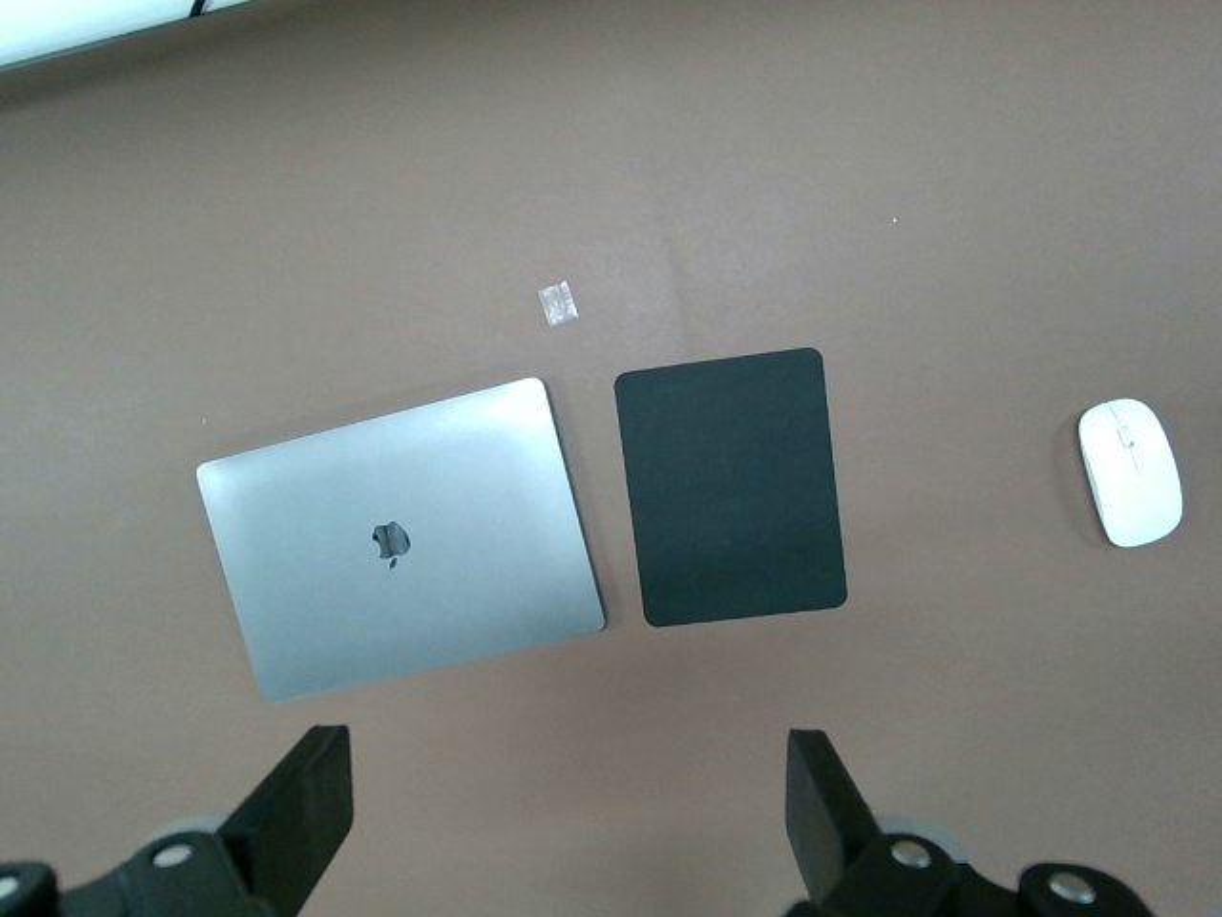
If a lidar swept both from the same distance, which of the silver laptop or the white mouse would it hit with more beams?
The silver laptop.
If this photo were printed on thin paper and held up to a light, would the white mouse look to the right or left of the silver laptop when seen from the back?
Left.
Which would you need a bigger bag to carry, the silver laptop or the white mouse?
The silver laptop.
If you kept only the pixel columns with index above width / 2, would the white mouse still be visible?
Yes.
